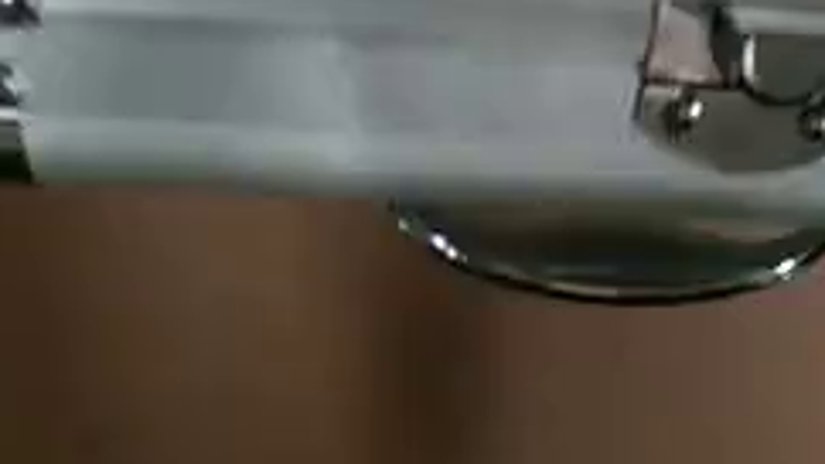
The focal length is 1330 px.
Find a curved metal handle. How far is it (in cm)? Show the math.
Pixel: (550, 254)
Edges: (425, 247), (806, 272)
Span in the image = sqrt((806 - 425)**2 + (272 - 247)**2) = 382 px
Physical span ~ 8.3 cm
Depth = focal length * physical span / span in the image = 1330 * 8.3 / 382 = 28.9 cm
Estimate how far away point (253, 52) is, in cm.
18.6
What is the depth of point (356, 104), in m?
0.190
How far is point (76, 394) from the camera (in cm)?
50.1
